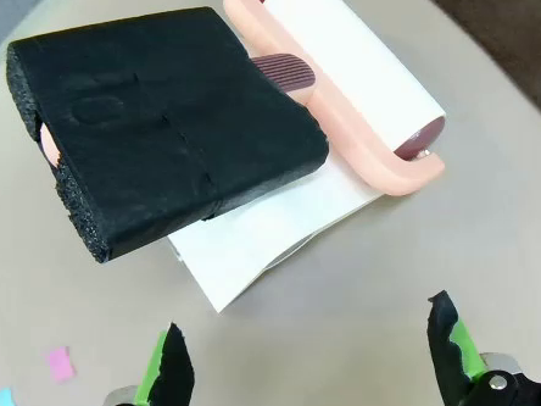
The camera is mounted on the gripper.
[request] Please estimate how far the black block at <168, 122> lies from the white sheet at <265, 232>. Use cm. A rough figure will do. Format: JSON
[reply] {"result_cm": 5}
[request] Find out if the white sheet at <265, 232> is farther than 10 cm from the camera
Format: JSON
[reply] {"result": true}
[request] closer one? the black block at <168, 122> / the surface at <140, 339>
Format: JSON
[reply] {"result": "black block at <168, 122>"}
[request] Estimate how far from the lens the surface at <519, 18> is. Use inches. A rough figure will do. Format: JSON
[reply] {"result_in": 9}
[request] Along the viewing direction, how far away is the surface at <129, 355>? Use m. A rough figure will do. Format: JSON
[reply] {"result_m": 0.25}
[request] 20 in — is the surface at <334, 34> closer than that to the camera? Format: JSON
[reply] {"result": true}
